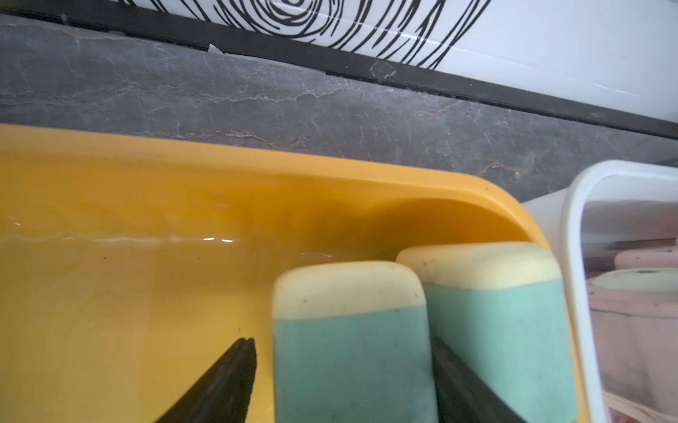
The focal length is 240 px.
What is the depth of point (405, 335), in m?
0.077
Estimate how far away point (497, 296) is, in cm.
8.6
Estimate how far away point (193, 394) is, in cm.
6.5
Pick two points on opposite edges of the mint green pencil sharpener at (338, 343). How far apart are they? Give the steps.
True size ≈ 5.1 cm
Edges: (273, 345), (429, 341)
Size in pixels = sqrt((429 - 273)^2 + (345 - 341)^2) = 156 px
